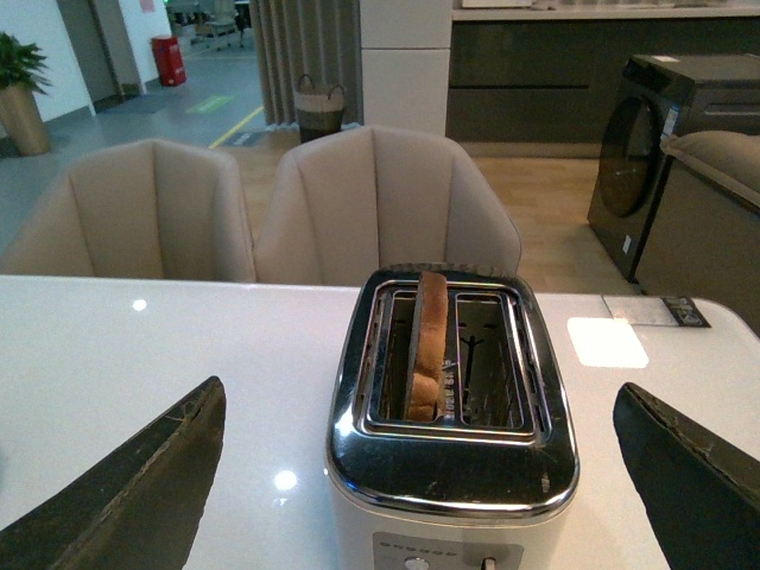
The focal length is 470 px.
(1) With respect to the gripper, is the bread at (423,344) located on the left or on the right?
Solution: Pretty sure it's right.
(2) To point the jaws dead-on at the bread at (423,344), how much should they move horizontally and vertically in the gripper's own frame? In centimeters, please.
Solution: It's 2.0 cm right and 11.5 cm down in the gripper's frame.
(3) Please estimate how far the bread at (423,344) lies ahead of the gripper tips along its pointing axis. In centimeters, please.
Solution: Still 17.3 cm.
